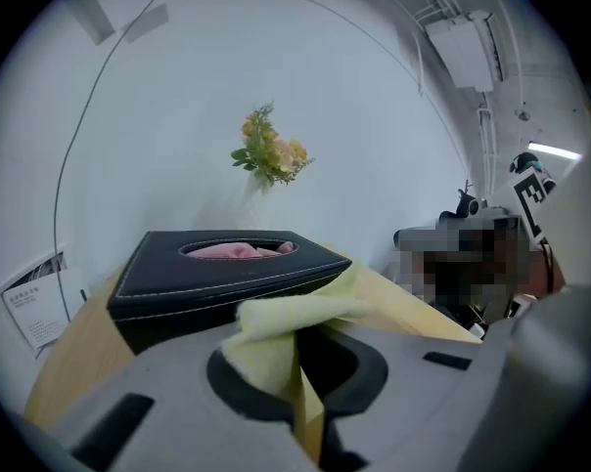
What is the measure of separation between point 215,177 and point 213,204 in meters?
0.093

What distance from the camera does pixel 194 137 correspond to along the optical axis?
374 millimetres

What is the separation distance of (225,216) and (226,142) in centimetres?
25.7

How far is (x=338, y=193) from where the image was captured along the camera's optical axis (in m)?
0.655

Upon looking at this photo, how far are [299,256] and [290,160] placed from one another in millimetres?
249

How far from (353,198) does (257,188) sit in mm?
544

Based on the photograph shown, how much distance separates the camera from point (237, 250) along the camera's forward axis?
129 mm

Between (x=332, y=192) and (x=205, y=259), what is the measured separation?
0.623 m

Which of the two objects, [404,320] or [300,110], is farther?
[300,110]

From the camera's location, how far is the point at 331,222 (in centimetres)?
68.3

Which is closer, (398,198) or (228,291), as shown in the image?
(228,291)

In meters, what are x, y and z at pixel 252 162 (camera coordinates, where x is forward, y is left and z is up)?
(0.298, 0.092, 0.161)

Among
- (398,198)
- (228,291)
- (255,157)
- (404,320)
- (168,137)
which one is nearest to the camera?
(228,291)

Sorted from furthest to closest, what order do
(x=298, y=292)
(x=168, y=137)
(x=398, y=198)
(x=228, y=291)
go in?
1. (x=398, y=198)
2. (x=168, y=137)
3. (x=298, y=292)
4. (x=228, y=291)

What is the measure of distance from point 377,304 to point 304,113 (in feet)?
2.219

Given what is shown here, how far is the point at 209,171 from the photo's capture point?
1.408 ft

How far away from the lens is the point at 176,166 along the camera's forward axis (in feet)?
1.236

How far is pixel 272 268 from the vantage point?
114mm

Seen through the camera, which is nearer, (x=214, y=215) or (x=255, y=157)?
(x=255, y=157)

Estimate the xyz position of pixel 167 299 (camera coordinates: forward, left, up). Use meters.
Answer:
(0.066, 0.075, -0.037)

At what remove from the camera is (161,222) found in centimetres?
39.5

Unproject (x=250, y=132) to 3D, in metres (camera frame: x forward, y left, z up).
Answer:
(0.263, 0.090, 0.215)

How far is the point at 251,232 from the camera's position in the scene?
0.176m
